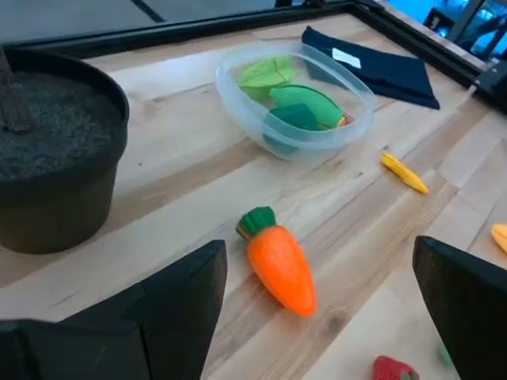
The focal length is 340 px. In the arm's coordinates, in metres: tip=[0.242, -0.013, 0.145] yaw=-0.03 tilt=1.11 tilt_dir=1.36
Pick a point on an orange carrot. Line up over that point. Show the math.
Orange carrot: pixel (279, 268)
Spot straight below the gripper: (222, 378)
Error right in the picture ~ 0.027 m
Error up in the picture ~ 0.069 m
Picture right, in the arm's axes = (cos(yaw), sin(yaw)) = (cos(-0.03), sin(-0.03)) = (1.000, -0.030)
Picture up, in the arm's axes = (-sin(yaw), cos(yaw)) = (0.030, 1.000)
Move = error right * picture right + error up * picture up = 0.027 * (1.000, -0.030) + 0.069 * (0.030, 1.000) = (0.029, 0.068) m
New position = tip + move = (0.242, -0.013) + (0.029, 0.068) = (0.271, 0.055) m
Distance to move = sqrt(0.029**2 + 0.068**2) = 0.074 m
Lined up already (within 0.02 m)? 0.074 >= 0.02, so no
